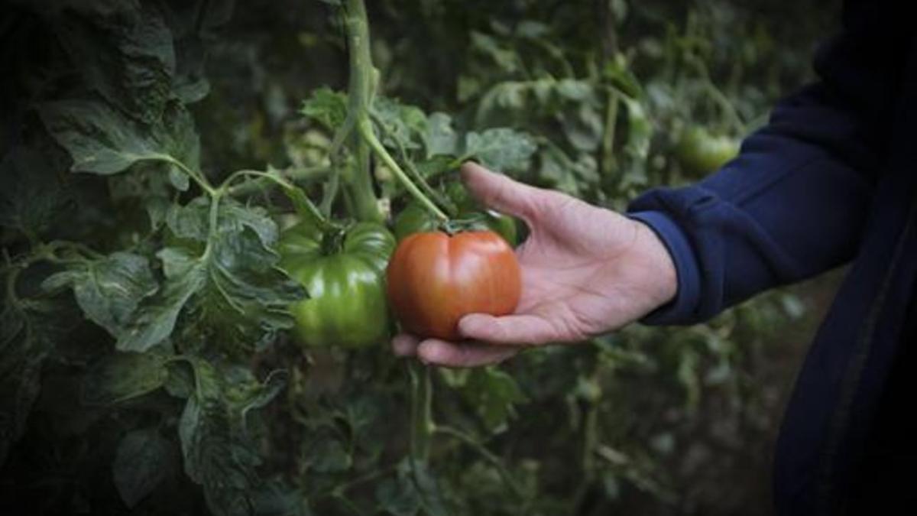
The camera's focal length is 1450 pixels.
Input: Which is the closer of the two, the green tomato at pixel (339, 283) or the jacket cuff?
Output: green tomato
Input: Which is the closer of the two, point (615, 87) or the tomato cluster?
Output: tomato cluster
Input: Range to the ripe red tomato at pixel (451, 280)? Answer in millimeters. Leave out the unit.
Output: 886
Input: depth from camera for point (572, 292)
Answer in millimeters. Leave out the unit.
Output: 1001
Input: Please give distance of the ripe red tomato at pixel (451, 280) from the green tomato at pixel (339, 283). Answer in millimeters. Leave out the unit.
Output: 68
